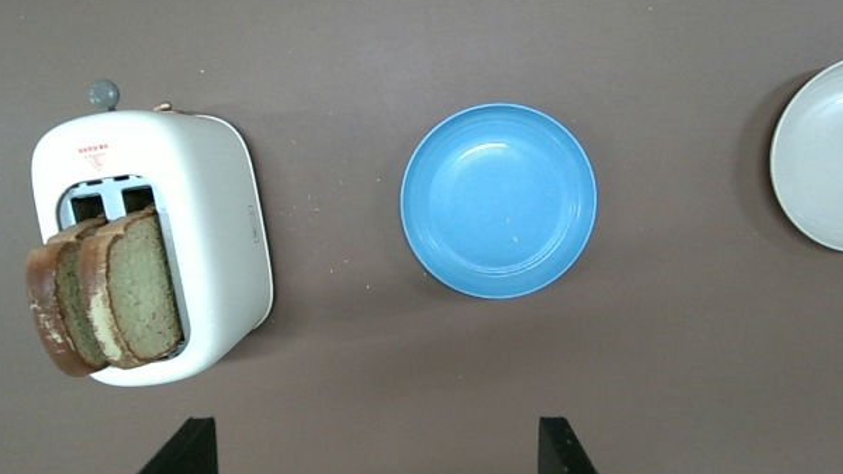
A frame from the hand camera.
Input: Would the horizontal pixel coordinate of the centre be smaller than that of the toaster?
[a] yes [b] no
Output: [b] no
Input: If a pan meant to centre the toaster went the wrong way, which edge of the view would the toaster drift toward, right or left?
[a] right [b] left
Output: [b] left
